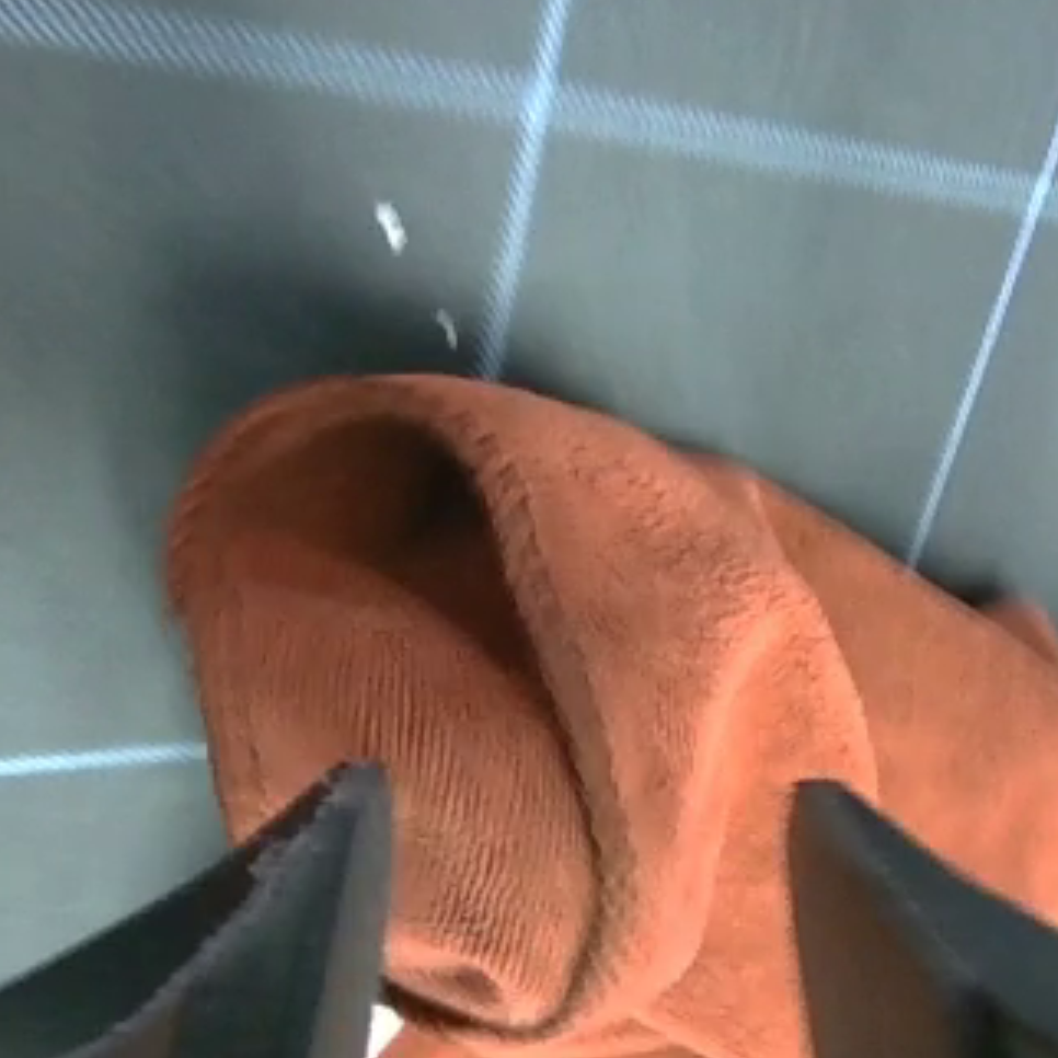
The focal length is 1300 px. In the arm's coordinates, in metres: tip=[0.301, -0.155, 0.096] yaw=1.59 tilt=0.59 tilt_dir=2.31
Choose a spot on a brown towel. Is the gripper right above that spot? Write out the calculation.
Brown towel: at (589, 635)
Spot straight below the gripper: (526, 728)
Error right in the picture ≈ 0.010 m
Error up in the picture ≈ 0.010 m
Picture right, in the arm's axes = (cos(yaw), sin(yaw)) = (cos(1.59), sin(1.59)) = (-0.019, 1.000)
Picture up, in the arm's axes = (-sin(yaw), cos(yaw)) = (-1.000, -0.019)
Move = error right × picture right + error up × picture up = 0.010 × (-0.019, 1.000) + 0.010 × (-1.000, -0.019) = (-0.010, 0.010) m
New position = tip + move = (0.301, -0.155) + (-0.010, 0.010) = (0.291, -0.145) m
Distance to move = √((-0.010)² + 0.010²) = 0.014 m
Lined up (within 0.02 m)? 0.014 < 0.02, so yes
